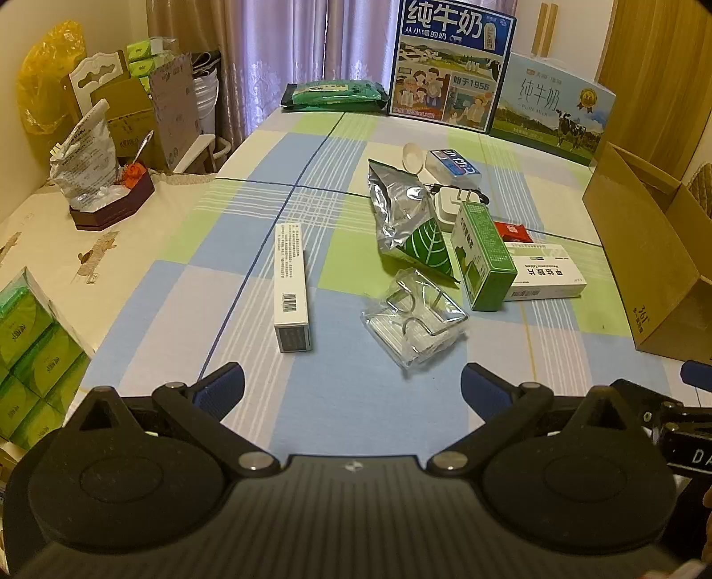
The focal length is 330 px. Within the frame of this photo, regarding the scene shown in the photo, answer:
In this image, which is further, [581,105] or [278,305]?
[581,105]

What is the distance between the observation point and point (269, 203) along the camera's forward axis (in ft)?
1.367

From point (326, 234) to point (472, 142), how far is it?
1.346ft

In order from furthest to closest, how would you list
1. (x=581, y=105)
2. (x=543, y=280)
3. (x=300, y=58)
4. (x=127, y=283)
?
(x=300, y=58), (x=127, y=283), (x=581, y=105), (x=543, y=280)

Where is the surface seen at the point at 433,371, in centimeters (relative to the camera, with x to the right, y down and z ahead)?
(6.8, 7.5, 27.5)

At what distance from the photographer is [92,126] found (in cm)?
68.5

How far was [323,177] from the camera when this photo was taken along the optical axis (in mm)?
464

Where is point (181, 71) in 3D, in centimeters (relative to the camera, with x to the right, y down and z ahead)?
(-66.4, -81.8, 95.1)

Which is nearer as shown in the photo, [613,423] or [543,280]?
[613,423]

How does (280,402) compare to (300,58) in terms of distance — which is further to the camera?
(300,58)

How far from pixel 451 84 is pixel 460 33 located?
0.116m

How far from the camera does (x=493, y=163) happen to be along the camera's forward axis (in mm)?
545

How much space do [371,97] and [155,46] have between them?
1029 millimetres

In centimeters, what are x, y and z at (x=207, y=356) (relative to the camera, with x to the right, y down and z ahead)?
(-12.9, 6.3, 26.7)

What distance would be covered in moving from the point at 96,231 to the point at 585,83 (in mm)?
1304

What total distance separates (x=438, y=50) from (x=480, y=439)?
2.215ft

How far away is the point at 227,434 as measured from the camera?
6.8cm

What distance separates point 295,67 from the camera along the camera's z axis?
1338 mm

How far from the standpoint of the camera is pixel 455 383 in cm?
26.8

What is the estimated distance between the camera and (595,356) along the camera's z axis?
288 millimetres

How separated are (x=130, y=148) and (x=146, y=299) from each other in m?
0.951

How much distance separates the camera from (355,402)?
253mm

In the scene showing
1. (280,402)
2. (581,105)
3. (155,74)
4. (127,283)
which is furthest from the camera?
(155,74)
